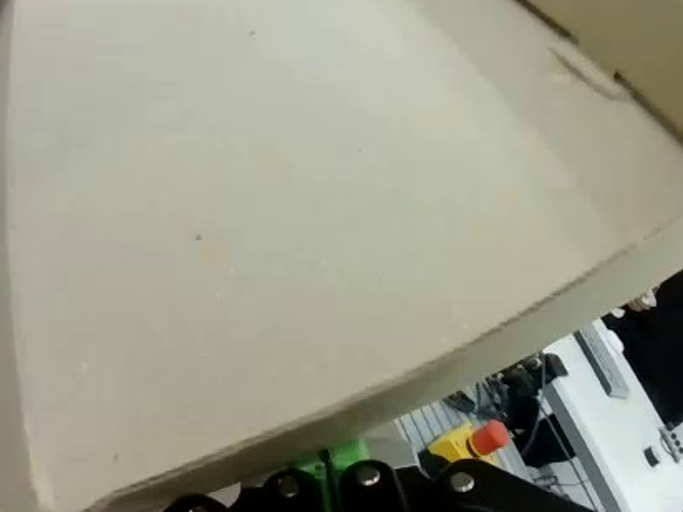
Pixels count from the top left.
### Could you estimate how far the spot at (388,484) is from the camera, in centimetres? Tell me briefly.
The spot at (388,484) sits 10.2 cm from the camera.

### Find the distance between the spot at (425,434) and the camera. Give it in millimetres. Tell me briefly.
The camera sees the spot at (425,434) at a depth of 776 mm.

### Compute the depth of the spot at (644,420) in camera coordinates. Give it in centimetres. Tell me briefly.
The spot at (644,420) has a depth from the camera of 117.4 cm.

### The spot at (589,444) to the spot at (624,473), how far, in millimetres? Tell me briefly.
Straight-line distance, the spot at (589,444) to the spot at (624,473): 101 mm.

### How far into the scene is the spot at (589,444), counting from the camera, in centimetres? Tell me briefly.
From the viewpoint of this photo, the spot at (589,444) is 92.1 cm away.

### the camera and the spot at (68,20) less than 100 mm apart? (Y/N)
N.

